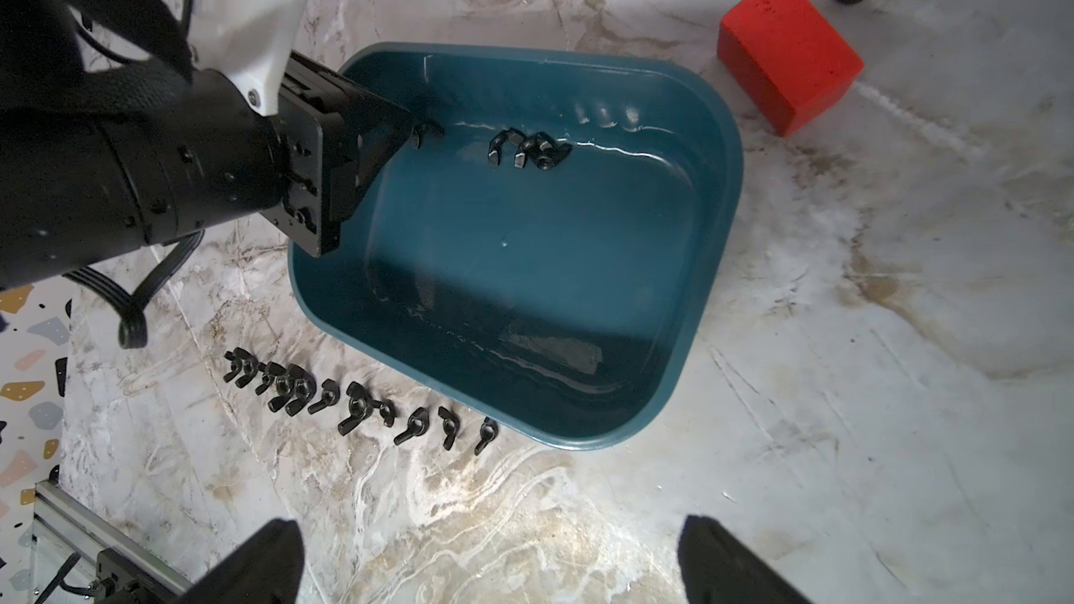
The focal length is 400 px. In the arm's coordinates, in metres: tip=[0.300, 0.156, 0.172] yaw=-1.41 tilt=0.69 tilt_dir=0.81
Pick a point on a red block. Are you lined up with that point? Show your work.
Red block: at (793, 64)
Where the gripper would land if lowered vertically: (589, 446)
Offset right in the image ≈ 0.085 m
Offset up in the image ≈ 0.158 m
Image right, in the arm's axes = (cos(yaw), sin(yaw)) = (cos(-1.41), sin(-1.41)) = (0.160, -0.987)
Image up, in the arm's axes = (-sin(yaw), cos(yaw)) = (0.987, 0.160)
Move = offset right × image right + offset up × image up = 0.085 × (0.160, -0.987) + 0.158 × (0.987, 0.160) = (0.170, -0.059) m
New position = tip + move = (0.300, 0.156) + (0.170, -0.059) = (0.470, 0.097) m
Length of the move = √(0.170² + (-0.059)²) = 0.180 m
Lined up (within 0.02 m)? 0.180 ≥ 0.02, so no
